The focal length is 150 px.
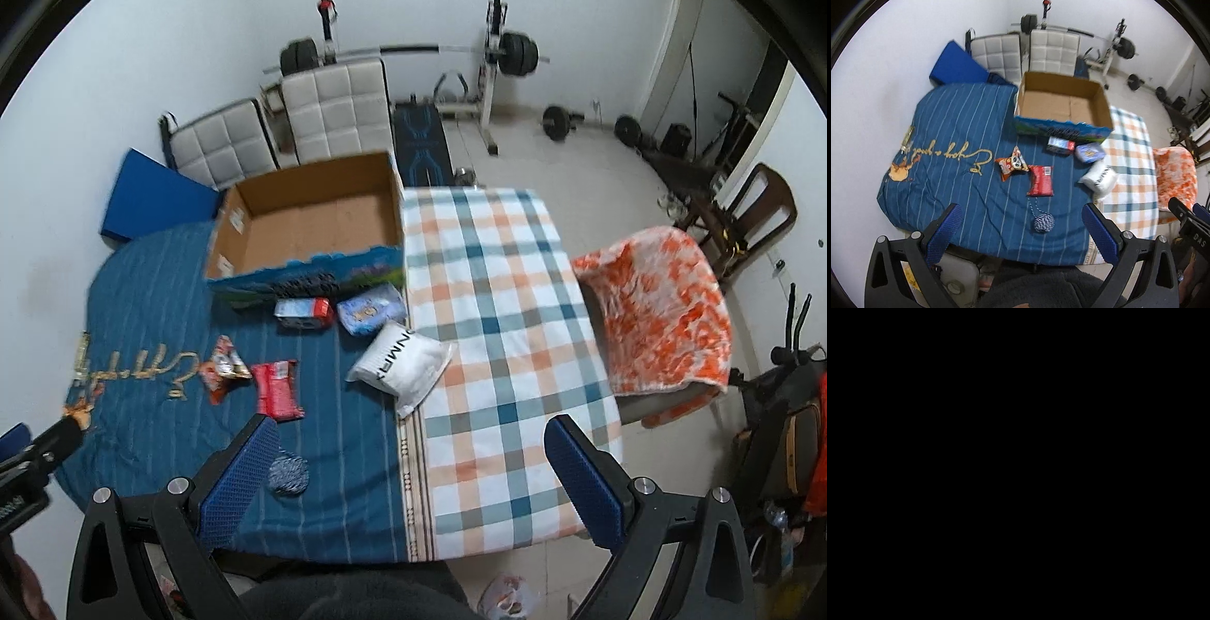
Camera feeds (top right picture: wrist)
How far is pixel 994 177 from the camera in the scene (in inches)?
18.24

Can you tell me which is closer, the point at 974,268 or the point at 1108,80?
the point at 974,268

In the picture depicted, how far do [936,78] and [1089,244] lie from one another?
39.21 inches

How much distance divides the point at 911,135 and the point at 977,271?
0.77 metres

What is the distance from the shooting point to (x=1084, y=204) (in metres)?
0.43

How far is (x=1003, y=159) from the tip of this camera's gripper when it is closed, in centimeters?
32.3

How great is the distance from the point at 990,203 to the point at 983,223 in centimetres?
6.7

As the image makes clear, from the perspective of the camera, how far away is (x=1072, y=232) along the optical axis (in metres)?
0.40

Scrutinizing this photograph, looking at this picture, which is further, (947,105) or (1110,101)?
(1110,101)

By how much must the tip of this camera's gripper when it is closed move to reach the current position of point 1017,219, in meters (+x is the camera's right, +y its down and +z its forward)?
(-0.011, 0.138, 0.284)

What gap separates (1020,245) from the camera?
0.38m

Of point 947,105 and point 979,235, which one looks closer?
point 979,235

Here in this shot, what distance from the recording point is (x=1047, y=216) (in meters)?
0.39

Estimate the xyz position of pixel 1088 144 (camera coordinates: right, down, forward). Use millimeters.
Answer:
(239, -61, 477)

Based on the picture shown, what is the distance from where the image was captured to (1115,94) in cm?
158.1

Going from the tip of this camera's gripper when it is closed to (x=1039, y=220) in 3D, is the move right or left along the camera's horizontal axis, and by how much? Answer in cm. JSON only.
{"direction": "right", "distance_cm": 5.1}

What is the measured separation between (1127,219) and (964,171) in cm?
61.5

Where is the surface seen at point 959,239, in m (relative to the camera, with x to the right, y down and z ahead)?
(-0.198, 0.248, 0.387)

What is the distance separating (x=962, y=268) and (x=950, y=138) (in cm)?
67.7

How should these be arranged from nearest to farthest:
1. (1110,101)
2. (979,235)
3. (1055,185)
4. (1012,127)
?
(979,235)
(1055,185)
(1012,127)
(1110,101)

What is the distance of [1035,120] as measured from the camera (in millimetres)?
426

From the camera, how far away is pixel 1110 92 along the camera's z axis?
158.9cm

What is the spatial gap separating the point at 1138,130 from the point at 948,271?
1245mm

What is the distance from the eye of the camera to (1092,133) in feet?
1.42

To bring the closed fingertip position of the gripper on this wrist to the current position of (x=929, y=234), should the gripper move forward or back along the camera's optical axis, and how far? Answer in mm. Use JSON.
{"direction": "back", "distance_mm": 64}

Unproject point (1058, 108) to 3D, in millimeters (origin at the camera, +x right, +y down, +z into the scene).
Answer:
(152, -218, 560)

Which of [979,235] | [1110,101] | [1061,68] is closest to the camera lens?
[979,235]
